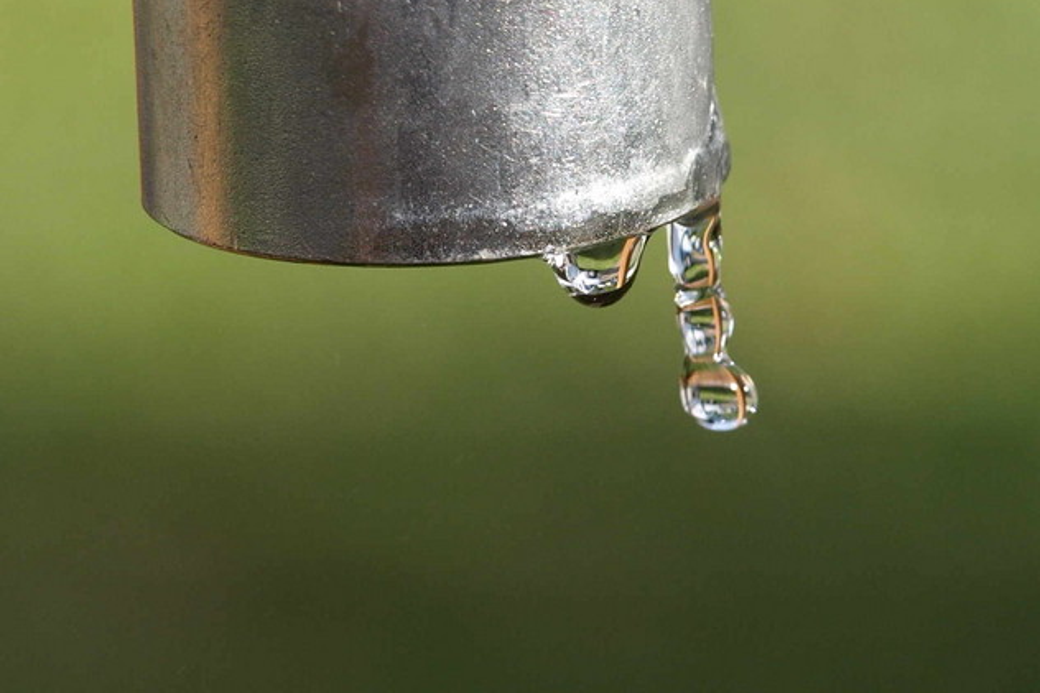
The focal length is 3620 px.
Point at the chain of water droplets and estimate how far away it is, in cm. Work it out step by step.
Position in the image: (706, 325)
Edges: (691, 211), (723, 432)
Apparent size = √((723 − 691)² + (432 − 211)²) = 223 px
Physical size ≈ 1.1 cm
Distance = focal length × physical size / apparent size = 3620 × 1.1 / 223 = 17.9 cm
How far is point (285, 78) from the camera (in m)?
0.14
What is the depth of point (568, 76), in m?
0.14
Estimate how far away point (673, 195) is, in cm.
14.7
